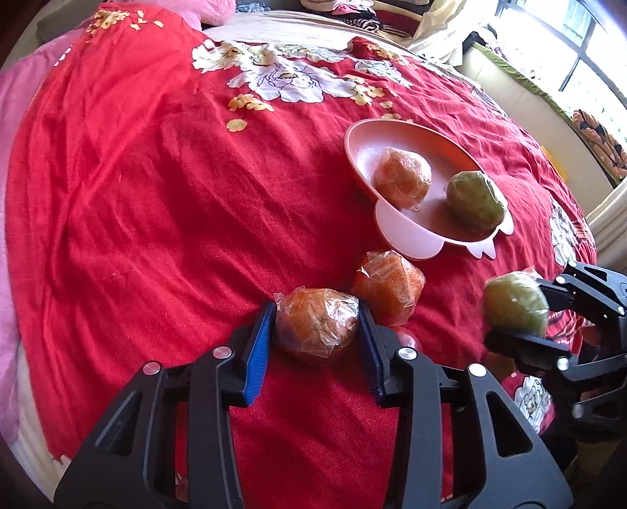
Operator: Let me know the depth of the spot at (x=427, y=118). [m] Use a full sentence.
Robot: From the lens, the spot at (x=427, y=118) is about 0.24 meters away.
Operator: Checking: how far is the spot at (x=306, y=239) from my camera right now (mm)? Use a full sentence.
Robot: The spot at (x=306, y=239) sits 135 millimeters from the camera.
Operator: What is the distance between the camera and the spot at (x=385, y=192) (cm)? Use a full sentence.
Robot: The distance between the lens and the spot at (x=385, y=192) is 14 centimeters.
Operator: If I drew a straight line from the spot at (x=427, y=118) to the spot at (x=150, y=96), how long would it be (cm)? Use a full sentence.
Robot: From the spot at (x=427, y=118) to the spot at (x=150, y=96) it is 32 centimeters.
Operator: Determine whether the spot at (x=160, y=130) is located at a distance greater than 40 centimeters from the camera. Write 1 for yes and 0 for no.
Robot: 0
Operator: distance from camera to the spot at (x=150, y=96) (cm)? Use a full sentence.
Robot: The spot at (x=150, y=96) sits 17 centimeters from the camera.
